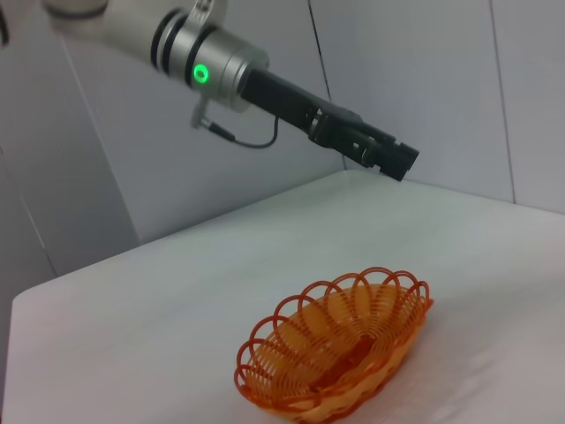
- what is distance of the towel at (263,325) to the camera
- Not found
